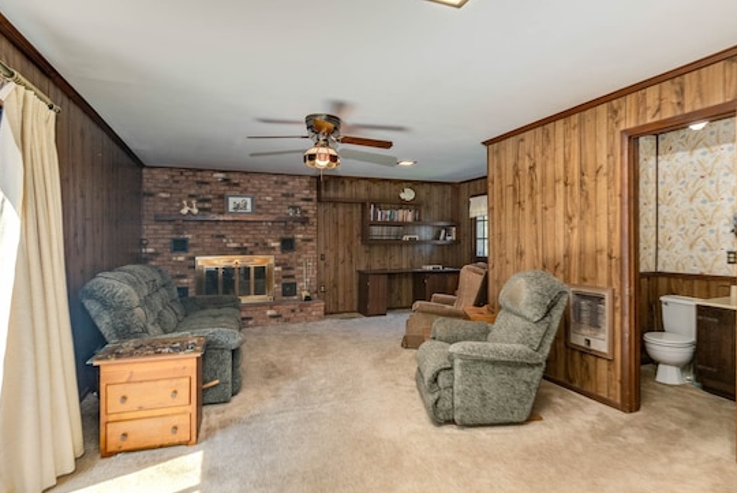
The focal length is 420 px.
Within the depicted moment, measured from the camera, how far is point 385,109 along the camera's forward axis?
366 centimetres

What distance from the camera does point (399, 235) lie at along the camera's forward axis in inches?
301

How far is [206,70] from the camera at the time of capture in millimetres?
2870

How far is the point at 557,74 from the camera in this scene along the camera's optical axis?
2.83 metres

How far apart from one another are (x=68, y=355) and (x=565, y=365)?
11.9ft

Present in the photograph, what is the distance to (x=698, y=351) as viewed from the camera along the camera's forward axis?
3455 millimetres

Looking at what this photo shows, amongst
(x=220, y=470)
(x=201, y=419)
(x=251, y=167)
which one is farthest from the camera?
(x=251, y=167)

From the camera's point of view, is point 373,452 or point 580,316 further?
point 580,316

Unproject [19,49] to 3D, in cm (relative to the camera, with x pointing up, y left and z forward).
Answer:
(111, 197, 251)

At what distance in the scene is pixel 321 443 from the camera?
2.56 metres

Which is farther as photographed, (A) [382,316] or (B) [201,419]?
(A) [382,316]

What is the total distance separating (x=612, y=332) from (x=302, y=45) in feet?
9.75

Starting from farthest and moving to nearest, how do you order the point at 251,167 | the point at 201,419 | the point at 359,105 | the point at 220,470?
the point at 251,167 > the point at 359,105 > the point at 201,419 > the point at 220,470

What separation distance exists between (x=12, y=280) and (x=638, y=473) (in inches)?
130

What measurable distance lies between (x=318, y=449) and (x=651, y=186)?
163 inches

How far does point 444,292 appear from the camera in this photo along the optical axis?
736 centimetres

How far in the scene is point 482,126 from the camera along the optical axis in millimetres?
4095

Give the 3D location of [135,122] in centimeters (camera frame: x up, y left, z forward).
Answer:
(116, 218, 409)

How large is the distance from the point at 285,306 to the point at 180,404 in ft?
13.2

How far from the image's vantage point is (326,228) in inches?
287

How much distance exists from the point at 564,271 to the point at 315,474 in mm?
2628

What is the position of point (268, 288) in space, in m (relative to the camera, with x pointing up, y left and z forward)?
(-0.69, 1.61, 6.82)

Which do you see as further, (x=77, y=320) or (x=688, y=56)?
(x=77, y=320)
